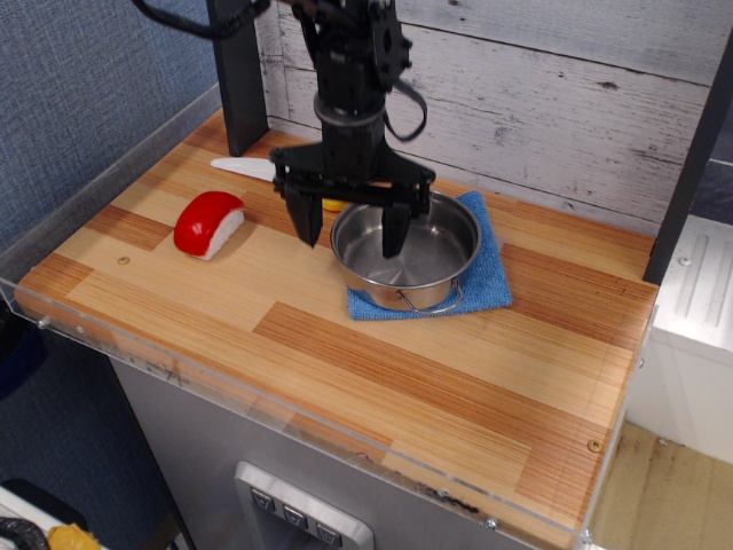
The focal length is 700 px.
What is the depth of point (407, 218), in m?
0.427
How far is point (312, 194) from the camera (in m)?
0.442
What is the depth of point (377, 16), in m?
0.330
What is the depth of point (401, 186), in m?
0.425
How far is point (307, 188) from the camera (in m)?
0.434
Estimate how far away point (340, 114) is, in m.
0.380
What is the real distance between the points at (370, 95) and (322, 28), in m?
0.044
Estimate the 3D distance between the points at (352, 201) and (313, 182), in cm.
2.7
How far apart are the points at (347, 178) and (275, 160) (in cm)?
4.8
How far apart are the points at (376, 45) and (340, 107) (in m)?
0.048
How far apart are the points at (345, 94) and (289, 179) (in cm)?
8.2
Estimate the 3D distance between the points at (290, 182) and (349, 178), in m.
0.042
